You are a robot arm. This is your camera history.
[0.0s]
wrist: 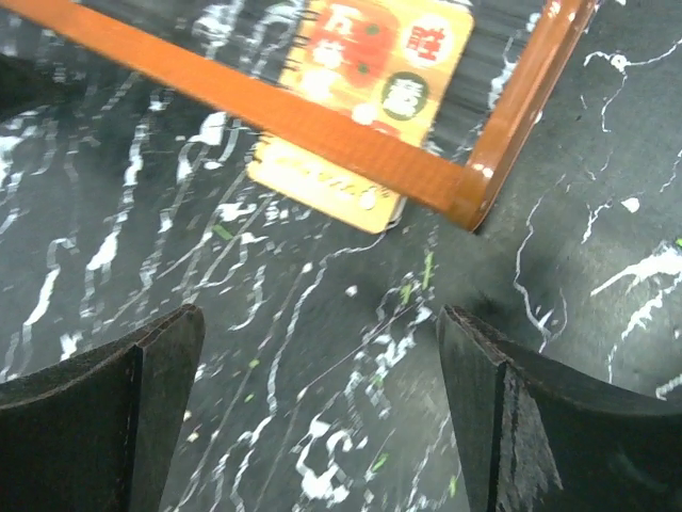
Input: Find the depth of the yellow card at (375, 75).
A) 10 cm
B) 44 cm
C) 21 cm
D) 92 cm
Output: C
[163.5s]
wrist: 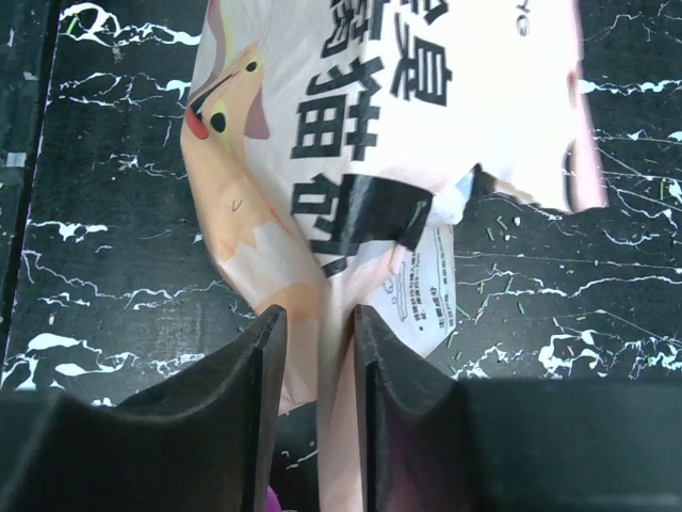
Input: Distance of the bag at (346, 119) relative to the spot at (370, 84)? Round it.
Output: 1 cm
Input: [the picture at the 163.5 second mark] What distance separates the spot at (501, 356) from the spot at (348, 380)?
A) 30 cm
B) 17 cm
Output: B
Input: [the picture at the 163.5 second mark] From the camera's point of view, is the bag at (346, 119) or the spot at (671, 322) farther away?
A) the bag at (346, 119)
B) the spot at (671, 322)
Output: B
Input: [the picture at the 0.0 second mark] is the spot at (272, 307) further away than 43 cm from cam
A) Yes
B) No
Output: B
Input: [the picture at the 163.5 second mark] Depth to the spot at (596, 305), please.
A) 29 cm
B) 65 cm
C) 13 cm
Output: A
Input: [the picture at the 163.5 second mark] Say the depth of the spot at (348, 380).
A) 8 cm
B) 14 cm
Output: B
